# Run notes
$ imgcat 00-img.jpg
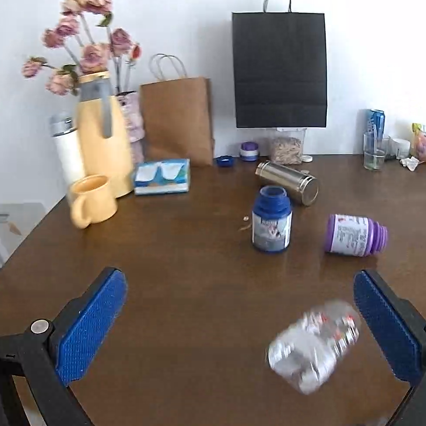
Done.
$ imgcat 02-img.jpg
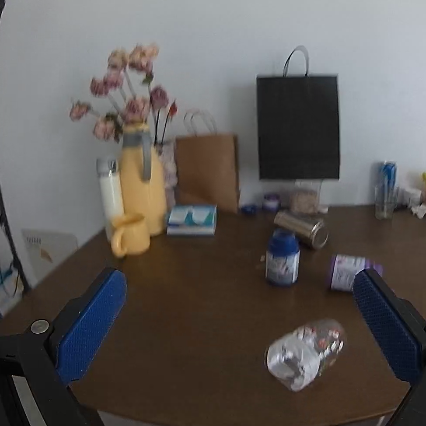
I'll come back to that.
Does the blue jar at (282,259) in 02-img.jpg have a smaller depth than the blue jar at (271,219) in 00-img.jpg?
no
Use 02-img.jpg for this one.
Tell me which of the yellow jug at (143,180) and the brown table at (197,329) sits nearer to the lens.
brown table
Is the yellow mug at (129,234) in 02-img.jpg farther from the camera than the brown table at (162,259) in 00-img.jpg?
yes
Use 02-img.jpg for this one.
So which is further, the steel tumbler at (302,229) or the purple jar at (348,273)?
steel tumbler
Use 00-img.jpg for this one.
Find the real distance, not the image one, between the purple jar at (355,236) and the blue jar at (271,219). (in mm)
132
